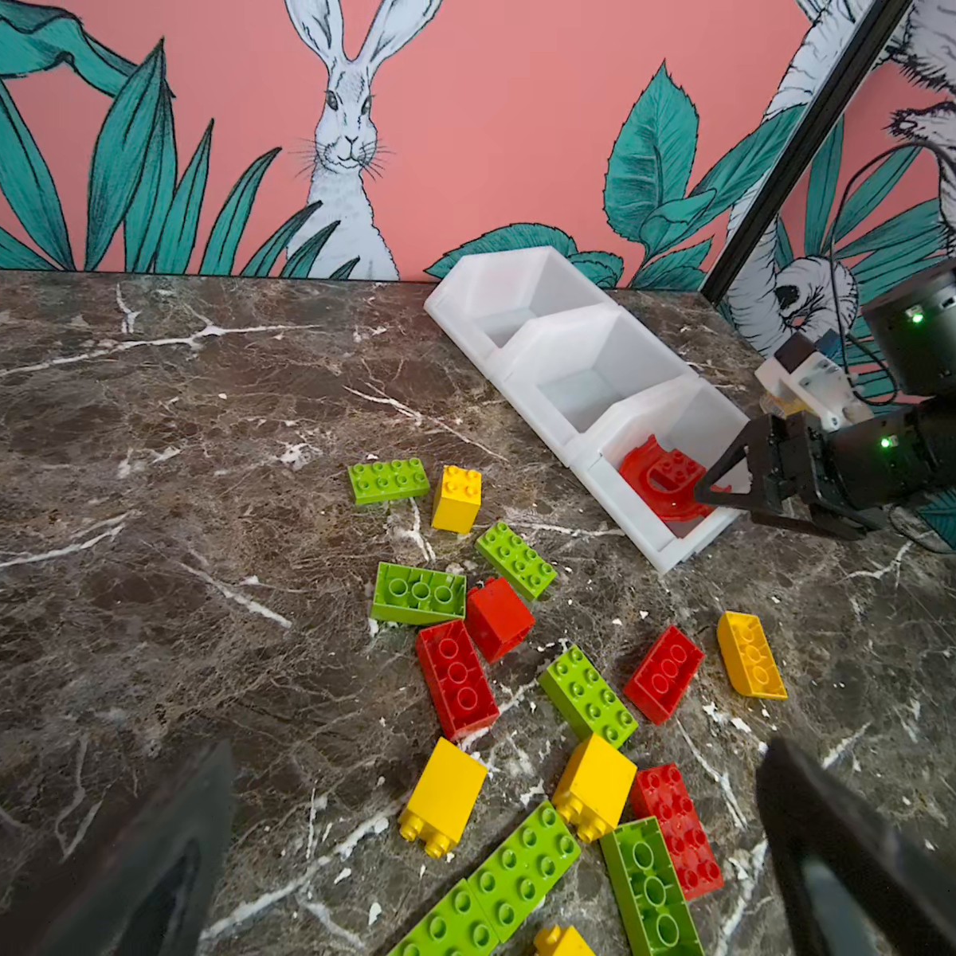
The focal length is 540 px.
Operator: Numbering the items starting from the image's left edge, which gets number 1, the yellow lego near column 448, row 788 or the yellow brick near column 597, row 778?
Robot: The yellow lego.
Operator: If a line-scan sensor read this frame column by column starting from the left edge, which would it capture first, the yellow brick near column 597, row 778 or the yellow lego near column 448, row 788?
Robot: The yellow lego.
